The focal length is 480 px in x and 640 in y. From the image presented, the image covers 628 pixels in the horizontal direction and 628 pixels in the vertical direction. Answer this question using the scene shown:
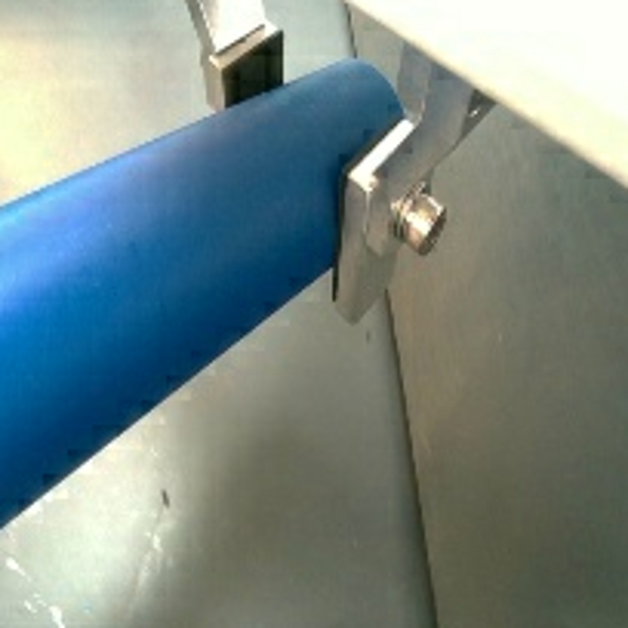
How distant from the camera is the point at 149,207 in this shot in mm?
97

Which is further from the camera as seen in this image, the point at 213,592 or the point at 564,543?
the point at 213,592

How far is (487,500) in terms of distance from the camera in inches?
6.59

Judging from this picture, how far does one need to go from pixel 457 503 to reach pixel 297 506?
0.060 m

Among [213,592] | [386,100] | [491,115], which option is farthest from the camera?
[491,115]

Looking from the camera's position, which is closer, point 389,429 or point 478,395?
point 478,395

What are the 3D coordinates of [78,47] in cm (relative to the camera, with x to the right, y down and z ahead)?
(-16.0, -13.6, 31.7)

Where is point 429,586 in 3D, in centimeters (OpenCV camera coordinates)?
(4.3, 7.7, 18.1)

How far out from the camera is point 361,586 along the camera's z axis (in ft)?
0.584

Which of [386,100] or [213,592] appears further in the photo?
[213,592]

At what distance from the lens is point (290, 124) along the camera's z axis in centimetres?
11.8

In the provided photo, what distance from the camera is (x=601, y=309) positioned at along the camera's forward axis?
16.0 centimetres

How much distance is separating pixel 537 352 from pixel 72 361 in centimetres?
14.9

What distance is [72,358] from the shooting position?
0.084m

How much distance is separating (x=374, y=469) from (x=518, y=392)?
0.200ft

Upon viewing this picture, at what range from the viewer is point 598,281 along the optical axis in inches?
6.44

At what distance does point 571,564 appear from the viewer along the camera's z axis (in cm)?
14.4

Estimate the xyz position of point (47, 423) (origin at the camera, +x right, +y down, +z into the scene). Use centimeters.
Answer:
(-4.8, 1.5, 8.3)

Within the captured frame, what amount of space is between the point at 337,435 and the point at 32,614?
0.125m

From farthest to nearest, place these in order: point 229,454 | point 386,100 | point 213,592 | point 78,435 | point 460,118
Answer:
1. point 229,454
2. point 213,592
3. point 386,100
4. point 460,118
5. point 78,435

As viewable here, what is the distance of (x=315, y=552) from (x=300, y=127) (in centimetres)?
12.1

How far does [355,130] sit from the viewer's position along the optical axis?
0.127 m

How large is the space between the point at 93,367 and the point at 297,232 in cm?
5.1
